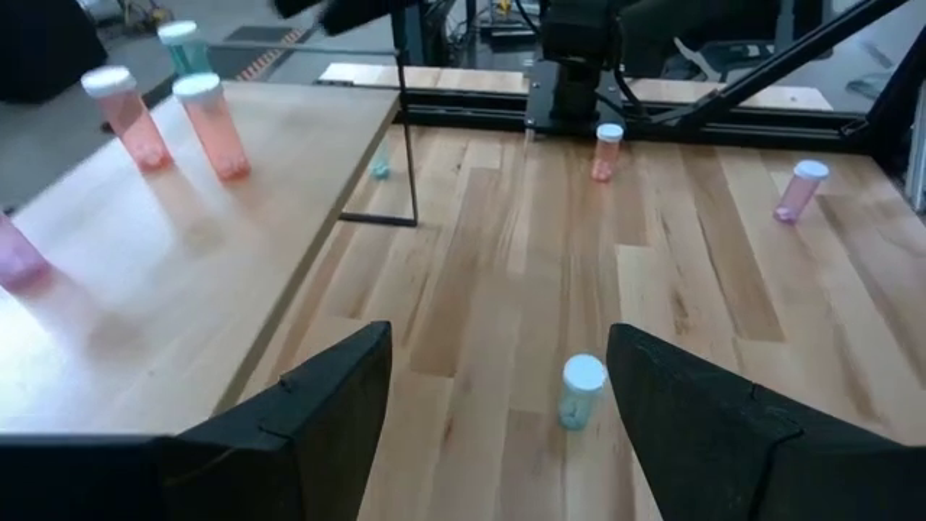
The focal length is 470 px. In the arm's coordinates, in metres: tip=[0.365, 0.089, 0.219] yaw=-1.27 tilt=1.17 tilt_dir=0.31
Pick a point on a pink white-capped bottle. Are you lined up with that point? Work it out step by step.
Pink white-capped bottle: pixel (197, 87)
Going straight down, the gripper lands: below the picture
Error right in the picture: about -0.183 m
Error up in the picture: about 0.229 m
Picture right, in the arm's axes = (cos(yaw), sin(yaw)) = (cos(-1.27), sin(-1.27)) = (0.296, -0.955)
Picture up, in the arm's axes = (-sin(yaw), cos(yaw)) = (0.955, 0.296)
Move = error right * picture right + error up * picture up = -0.183 * (0.296, -0.955) + 0.229 * (0.955, 0.296) = (0.165, 0.243) m
Goal = tip + move = (0.365, 0.089) + (0.165, 0.243) = (0.530, 0.332) m
Distance to move = sqrt(0.165^2 + 0.243^2) = 0.294 m
Lined up (within 0.02 m)? 0.294 >= 0.02, so no
